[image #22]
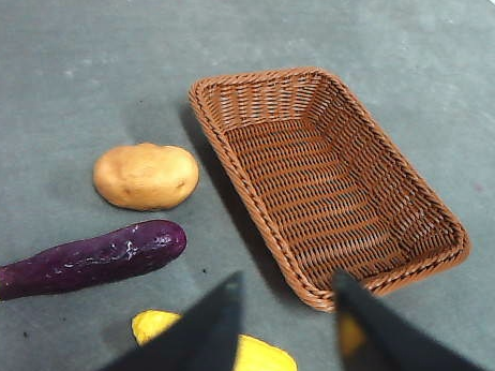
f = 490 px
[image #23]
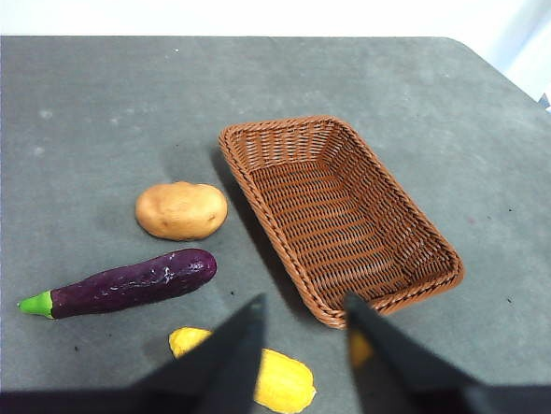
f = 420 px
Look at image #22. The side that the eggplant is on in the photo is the left.
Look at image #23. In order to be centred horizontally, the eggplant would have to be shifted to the right.
